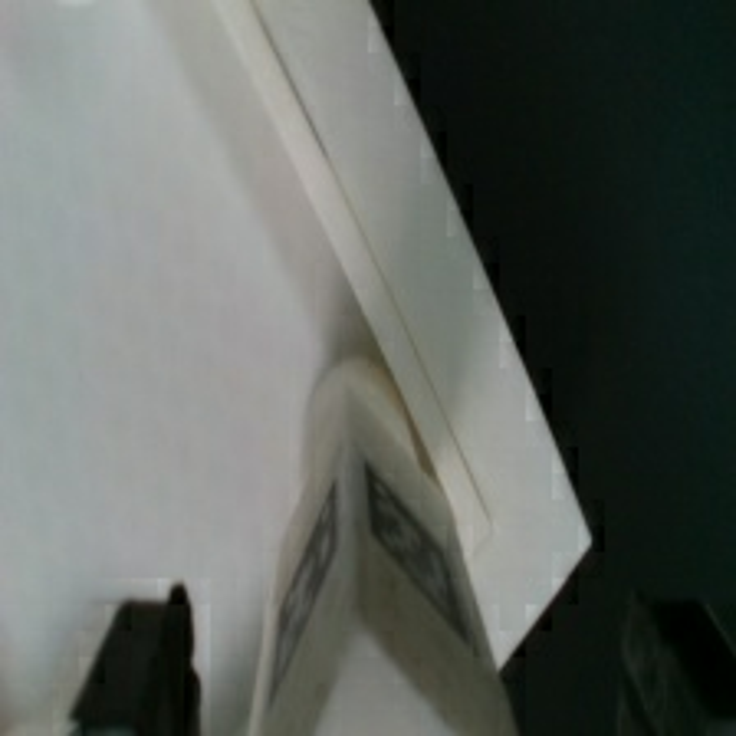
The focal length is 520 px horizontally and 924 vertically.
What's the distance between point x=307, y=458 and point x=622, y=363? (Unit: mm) ~101 millimeters.
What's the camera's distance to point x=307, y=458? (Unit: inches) ~6.1 inches.
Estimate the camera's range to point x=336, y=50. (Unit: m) ~0.119 meters.
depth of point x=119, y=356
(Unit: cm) ~15.0 centimeters.
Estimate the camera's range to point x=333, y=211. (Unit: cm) ~12.4 centimeters.
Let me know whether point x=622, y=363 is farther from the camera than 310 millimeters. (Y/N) N.
